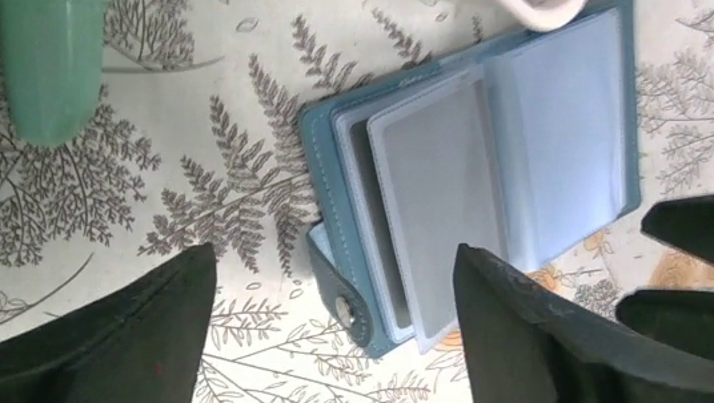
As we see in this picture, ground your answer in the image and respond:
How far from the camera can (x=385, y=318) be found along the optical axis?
8.53 inches

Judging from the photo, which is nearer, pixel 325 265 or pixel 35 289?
pixel 35 289

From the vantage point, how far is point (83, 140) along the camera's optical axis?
6.43 inches

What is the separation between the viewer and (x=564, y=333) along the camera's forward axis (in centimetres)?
8.8

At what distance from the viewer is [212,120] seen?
179mm

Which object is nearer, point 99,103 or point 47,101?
point 47,101

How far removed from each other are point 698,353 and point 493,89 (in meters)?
0.110

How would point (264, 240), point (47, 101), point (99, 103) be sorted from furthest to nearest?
point (264, 240)
point (99, 103)
point (47, 101)

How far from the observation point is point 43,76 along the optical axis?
0.436 ft

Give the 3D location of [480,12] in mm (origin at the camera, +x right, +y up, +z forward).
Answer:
(46, 72, 216)

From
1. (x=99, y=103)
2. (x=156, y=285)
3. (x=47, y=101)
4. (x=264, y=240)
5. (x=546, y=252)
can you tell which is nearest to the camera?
(x=156, y=285)

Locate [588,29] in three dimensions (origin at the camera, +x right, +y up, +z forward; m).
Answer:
(0.094, 0.070, 0.232)

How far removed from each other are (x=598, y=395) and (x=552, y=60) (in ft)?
0.585

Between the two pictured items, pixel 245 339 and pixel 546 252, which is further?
pixel 546 252

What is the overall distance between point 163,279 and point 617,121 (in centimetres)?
22.0

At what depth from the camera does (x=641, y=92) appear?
269 mm

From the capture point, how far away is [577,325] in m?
0.092

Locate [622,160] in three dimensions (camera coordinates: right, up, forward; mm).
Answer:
(123, 19, 267)

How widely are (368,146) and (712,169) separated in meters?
0.222

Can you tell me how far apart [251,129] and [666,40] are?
205 millimetres

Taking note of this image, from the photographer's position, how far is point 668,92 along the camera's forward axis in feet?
0.912

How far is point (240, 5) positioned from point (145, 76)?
0.036 metres

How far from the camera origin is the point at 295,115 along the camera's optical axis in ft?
0.630
